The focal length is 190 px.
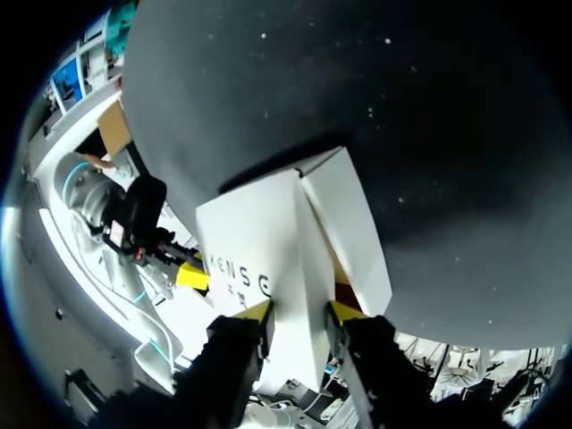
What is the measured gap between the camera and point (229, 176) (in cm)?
18.8

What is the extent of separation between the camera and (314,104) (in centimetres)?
8.5

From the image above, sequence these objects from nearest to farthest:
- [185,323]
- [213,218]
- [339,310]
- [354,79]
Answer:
[354,79] → [339,310] → [213,218] → [185,323]

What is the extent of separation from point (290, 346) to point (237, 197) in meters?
0.105

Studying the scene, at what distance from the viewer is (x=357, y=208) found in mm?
102

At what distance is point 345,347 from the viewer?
6.6cm

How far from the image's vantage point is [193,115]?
0.490 ft

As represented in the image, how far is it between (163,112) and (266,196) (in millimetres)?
258

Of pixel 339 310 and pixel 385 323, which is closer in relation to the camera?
pixel 385 323

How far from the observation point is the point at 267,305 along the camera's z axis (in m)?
0.101

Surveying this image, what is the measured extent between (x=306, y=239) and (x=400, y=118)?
0.242 ft

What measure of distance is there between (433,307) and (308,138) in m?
0.177

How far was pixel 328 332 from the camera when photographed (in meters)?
0.093

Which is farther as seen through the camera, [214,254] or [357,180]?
[214,254]

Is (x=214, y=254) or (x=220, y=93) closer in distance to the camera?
(x=220, y=93)

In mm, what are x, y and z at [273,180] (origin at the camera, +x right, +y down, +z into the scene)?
(-12, -23, 88)

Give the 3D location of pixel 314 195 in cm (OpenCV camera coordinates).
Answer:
(0.7, -1.5, 8.1)

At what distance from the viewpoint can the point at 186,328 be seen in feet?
8.637

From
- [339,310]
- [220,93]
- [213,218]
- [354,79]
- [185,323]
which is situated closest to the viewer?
[354,79]

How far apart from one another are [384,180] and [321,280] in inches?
2.55

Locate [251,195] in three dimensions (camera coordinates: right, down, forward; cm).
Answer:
(-2.7, -2.0, 10.4)

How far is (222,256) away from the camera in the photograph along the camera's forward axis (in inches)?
6.37
